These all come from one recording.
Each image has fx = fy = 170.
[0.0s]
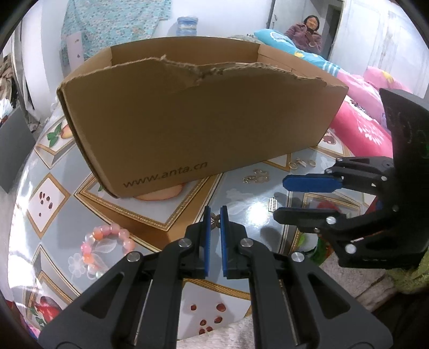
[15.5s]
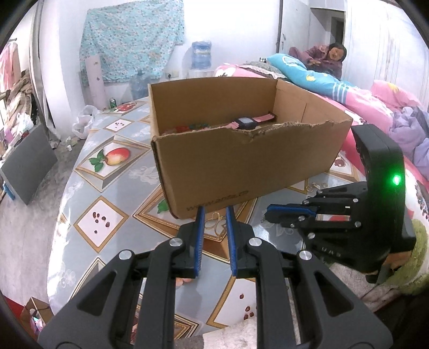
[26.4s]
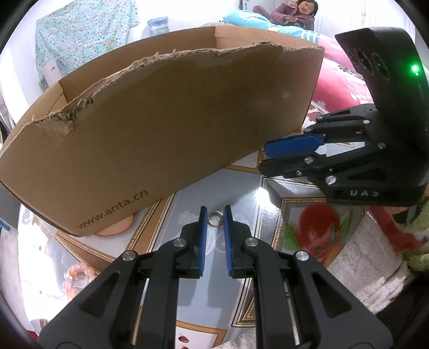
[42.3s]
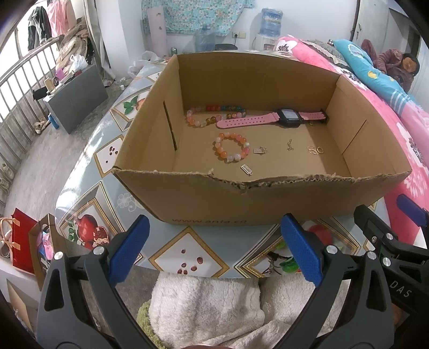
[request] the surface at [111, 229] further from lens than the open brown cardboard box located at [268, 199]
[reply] Yes.
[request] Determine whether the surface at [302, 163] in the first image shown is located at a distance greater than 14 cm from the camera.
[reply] Yes.
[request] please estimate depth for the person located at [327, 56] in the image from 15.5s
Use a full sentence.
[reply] Seen from the camera, the person located at [327, 56] in the image from 15.5s lies at a depth of 112 cm.
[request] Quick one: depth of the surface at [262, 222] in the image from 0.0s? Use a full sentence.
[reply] The surface at [262, 222] in the image from 0.0s appears at a camera distance of 14 cm.
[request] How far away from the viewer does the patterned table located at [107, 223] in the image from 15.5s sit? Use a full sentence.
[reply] The patterned table located at [107, 223] in the image from 15.5s has a depth from the camera of 17 cm.
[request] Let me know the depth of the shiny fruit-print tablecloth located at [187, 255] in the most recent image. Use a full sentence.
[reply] The shiny fruit-print tablecloth located at [187, 255] in the most recent image sits 16 cm from the camera.
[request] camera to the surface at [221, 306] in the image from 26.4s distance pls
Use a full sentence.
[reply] The distance between the lens and the surface at [221, 306] in the image from 26.4s is 9 cm.
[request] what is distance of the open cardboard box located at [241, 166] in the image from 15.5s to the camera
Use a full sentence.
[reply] The estimated depth of the open cardboard box located at [241, 166] in the image from 15.5s from the camera is 16 cm.
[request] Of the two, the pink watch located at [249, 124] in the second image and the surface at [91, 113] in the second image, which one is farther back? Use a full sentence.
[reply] Between the surface at [91, 113] in the second image and the pink watch located at [249, 124] in the second image, the one that lies farther from the camera is the surface at [91, 113] in the second image.
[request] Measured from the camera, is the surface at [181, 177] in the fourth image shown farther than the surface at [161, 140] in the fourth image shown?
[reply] No.
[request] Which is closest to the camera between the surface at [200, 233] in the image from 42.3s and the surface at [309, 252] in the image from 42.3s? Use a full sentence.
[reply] Of the surface at [200, 233] in the image from 42.3s and the surface at [309, 252] in the image from 42.3s, the lower depth value goes to the surface at [309, 252] in the image from 42.3s.
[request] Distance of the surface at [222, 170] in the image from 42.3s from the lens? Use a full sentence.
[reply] Looking through the camera, the surface at [222, 170] in the image from 42.3s is about 21 cm away.
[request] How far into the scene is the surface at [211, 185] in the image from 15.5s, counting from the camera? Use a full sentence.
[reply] The distance from the camera to the surface at [211, 185] in the image from 15.5s is 16 cm.
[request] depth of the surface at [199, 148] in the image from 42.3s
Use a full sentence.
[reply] The surface at [199, 148] in the image from 42.3s is at a depth of 23 cm.
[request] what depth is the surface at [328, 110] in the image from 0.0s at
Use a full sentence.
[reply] From where the picture was taken, the surface at [328, 110] in the image from 0.0s is about 16 cm away.
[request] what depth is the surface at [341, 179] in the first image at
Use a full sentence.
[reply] The distance between the lens and the surface at [341, 179] in the first image is 12 cm.
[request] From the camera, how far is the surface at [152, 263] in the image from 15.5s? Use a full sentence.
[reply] Relative to the camera, the surface at [152, 263] in the image from 15.5s sits at a depth of 6 cm.
